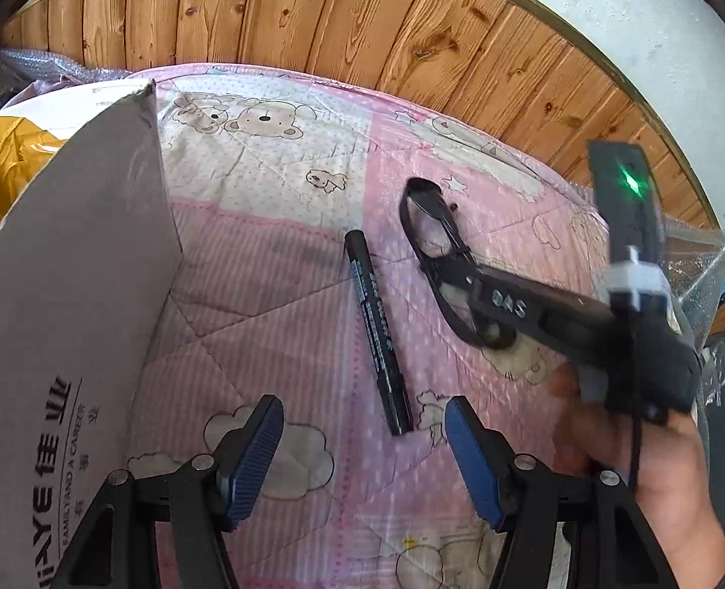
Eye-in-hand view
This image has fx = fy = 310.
Straight-line distance, pixel (402,345) to pixel (299,157)?
[A] 0.183 m
[B] 0.271 m
[A]

Of pixel (124,306) and pixel (402,345), which has the smaller depth?
[A] pixel (124,306)
[B] pixel (402,345)
[A]

Which has the lower depth value, pixel (398,294) or pixel (299,157)?
[A] pixel (398,294)
[B] pixel (299,157)
[A]

